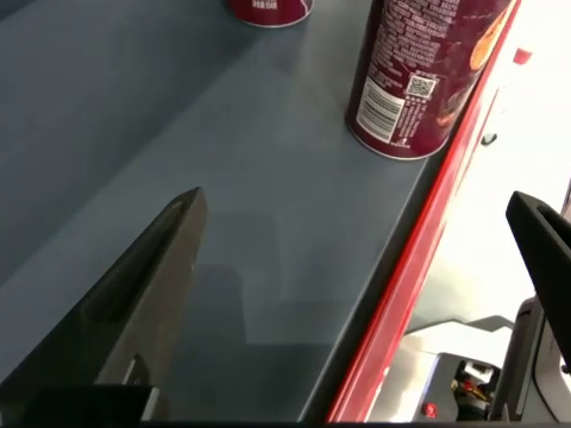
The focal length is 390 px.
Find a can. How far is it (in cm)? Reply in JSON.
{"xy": [430, 41], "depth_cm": 17.7}
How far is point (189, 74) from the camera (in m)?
0.249
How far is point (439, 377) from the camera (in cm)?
92.9
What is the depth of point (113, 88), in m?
0.238
